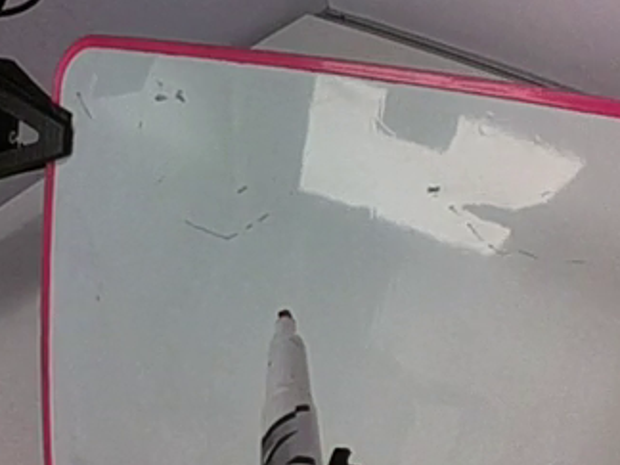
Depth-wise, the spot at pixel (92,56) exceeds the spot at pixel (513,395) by 52 millimetres.
